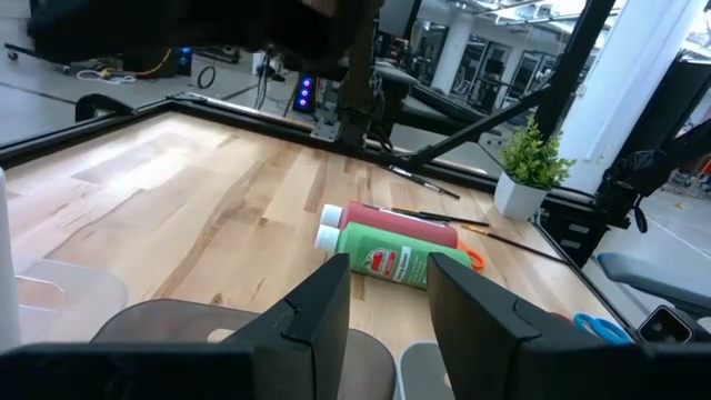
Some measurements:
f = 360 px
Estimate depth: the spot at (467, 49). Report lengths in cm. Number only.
428.6
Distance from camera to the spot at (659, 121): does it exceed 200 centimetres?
Yep.
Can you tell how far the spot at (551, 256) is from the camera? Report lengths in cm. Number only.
55.2
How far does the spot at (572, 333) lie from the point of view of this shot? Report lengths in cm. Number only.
6.1
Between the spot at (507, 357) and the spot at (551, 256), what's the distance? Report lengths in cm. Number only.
56.2
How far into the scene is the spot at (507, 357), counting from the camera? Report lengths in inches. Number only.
2.5
